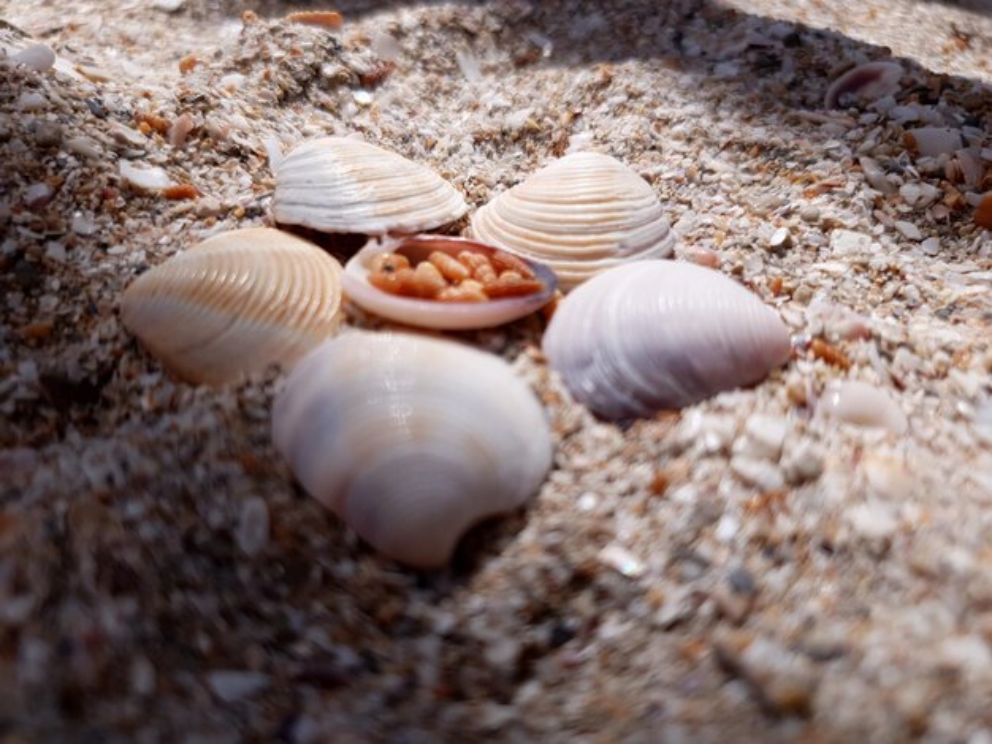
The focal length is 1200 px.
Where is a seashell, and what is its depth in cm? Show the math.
Position in the image: (412, 440)
Edge pixels: (273, 409), (545, 472)
Apparent size = √((545 − 273)² + (472 − 409)²) = 279 px
Physical size ≈ 2.6 cm
Depth = focal length × physical size / apparent size = 1200 × 2.6 / 279 = 11.2 cm
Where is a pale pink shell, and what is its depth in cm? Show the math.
Position in the image: (661, 337)
Edge pixels: (544, 347), (785, 328)
Apparent size = √((785 − 544)² + (347 − 328)²) = 242 px
Physical size ≈ 2.4 cm
Depth = focal length × physical size / apparent size = 1200 × 2.4 / 242 = 11.9 cm
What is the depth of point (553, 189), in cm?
13.7
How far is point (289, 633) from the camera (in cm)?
10.4
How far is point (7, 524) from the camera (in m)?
0.107
